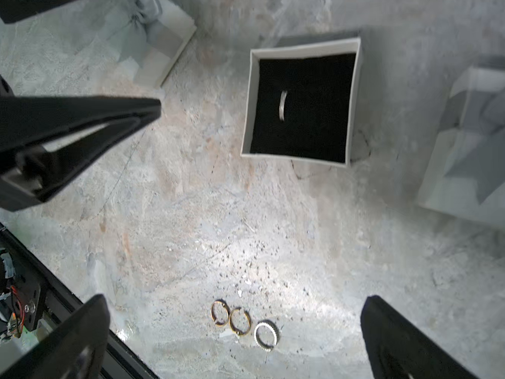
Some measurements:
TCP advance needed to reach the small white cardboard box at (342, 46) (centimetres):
12.7
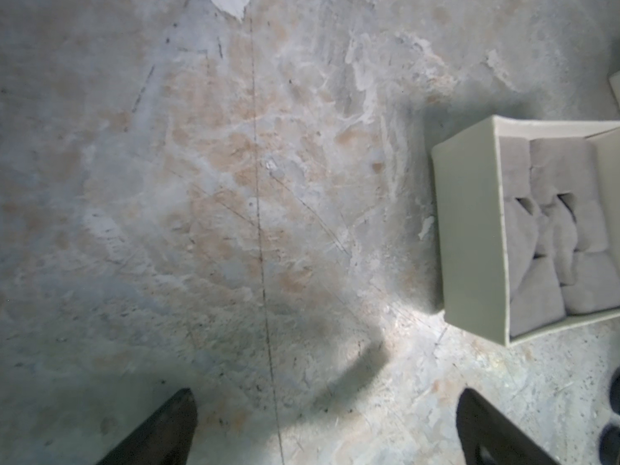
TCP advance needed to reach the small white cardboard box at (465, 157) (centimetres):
4.0
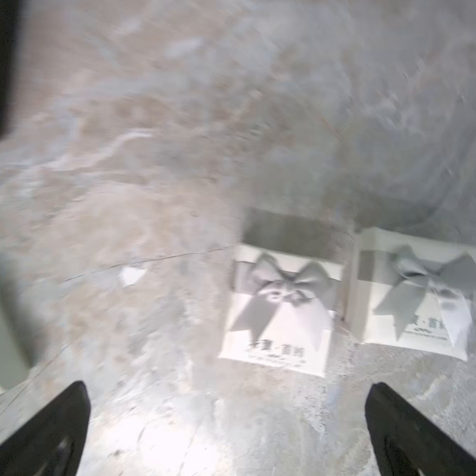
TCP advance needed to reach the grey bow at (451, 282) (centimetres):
9.6
